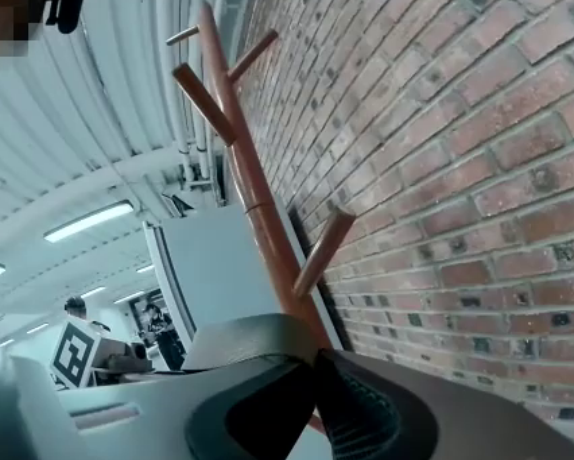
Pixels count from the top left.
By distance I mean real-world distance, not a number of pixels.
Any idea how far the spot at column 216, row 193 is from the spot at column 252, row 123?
1.808 m.
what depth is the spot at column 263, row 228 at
0.191 m.
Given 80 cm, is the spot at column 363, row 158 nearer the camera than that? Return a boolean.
True
